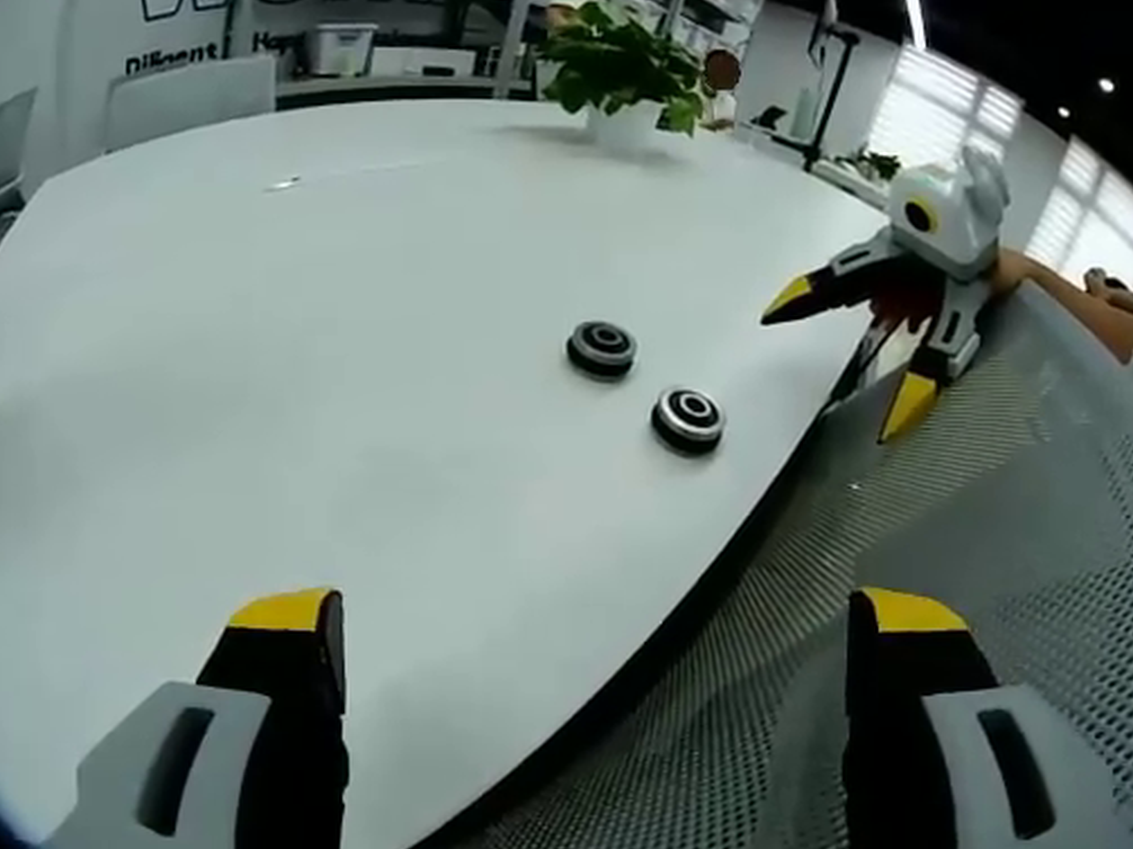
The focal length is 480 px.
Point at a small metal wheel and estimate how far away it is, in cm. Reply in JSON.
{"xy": [688, 422], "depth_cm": 26.2}
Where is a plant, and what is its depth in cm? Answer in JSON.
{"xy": [618, 66], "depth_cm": 76.1}
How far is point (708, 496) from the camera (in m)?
0.246
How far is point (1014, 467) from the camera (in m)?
0.164
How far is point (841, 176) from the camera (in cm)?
321.4
